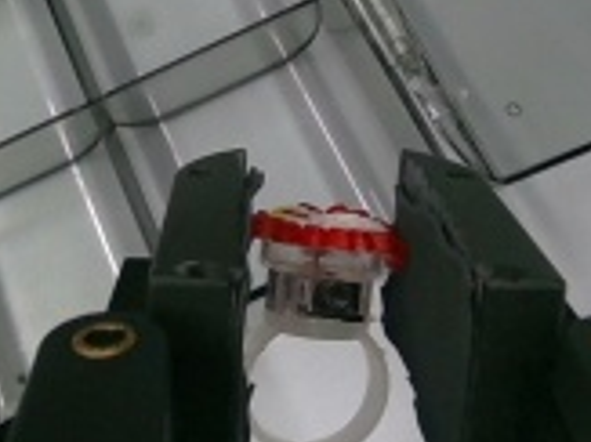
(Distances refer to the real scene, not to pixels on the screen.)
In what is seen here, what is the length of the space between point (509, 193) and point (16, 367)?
129 mm

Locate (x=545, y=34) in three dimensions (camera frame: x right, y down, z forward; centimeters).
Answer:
(6.4, -4.9, 20.5)

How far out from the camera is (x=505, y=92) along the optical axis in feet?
0.663

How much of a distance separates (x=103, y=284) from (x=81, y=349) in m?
0.134

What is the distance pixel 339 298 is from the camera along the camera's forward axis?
3.65 inches

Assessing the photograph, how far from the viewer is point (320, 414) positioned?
0.188 metres

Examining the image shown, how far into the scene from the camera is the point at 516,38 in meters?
0.205

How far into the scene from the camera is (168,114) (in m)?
0.207

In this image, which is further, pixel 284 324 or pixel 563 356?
pixel 284 324

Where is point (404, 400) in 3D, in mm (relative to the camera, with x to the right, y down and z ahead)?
(24, 41, 187)

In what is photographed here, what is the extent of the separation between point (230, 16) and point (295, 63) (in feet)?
0.078

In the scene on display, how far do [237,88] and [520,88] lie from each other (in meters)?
0.073

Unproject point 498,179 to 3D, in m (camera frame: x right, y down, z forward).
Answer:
(0.049, -0.011, 0.197)

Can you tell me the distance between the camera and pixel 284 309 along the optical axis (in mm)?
92

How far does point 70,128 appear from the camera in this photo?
0.617ft

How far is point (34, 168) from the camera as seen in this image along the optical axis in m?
0.197

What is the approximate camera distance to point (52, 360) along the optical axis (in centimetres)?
6.5

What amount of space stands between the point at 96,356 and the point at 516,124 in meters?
0.156

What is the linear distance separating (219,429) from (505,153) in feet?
0.469
